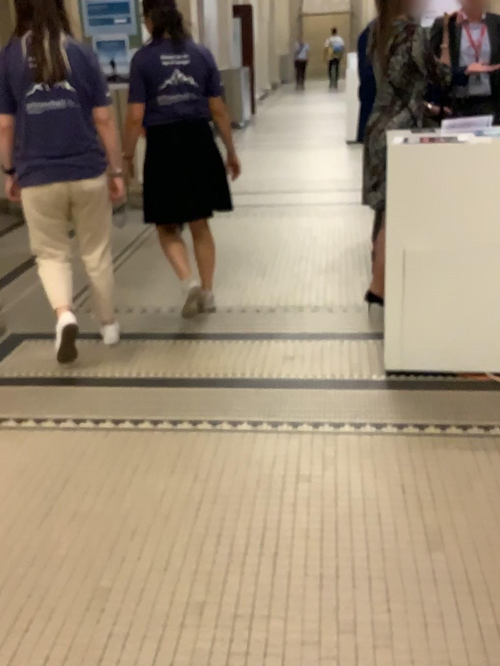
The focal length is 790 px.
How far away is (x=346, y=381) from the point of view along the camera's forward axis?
340 cm

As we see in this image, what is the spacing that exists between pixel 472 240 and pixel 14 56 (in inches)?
82.2

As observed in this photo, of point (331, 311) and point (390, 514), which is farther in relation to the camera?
point (331, 311)

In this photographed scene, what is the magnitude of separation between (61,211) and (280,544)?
2002mm

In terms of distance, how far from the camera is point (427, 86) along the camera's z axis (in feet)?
13.1

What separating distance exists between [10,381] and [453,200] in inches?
81.2

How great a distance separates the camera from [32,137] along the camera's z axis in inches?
134

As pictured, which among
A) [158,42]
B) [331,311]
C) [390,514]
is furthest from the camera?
[331,311]

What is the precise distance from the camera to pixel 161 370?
359 centimetres

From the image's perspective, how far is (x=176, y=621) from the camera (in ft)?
6.70

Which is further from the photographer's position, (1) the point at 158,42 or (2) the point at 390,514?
(1) the point at 158,42

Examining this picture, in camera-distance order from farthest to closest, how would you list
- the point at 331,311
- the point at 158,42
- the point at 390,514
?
the point at 331,311, the point at 158,42, the point at 390,514

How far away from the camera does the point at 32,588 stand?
219 centimetres

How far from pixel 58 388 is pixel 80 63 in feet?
4.70

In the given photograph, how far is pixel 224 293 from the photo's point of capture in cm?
460

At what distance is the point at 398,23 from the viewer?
151 inches

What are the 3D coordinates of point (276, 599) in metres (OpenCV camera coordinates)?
(0.07, 0.70, 2.11)

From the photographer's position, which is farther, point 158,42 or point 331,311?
point 331,311

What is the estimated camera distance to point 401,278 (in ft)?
11.0

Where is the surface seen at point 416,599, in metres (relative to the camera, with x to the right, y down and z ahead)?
(0.43, 0.69, 2.09)

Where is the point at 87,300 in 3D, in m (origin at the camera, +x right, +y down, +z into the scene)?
(-0.82, -0.17, 3.97)

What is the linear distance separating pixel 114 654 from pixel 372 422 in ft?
4.73

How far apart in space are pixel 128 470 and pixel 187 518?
0.40 m
